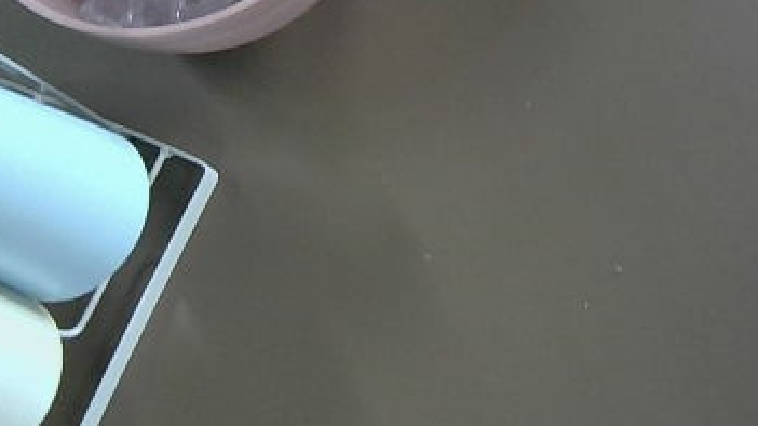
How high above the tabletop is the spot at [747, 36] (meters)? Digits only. 0.000
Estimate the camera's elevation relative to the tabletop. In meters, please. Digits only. 0.473
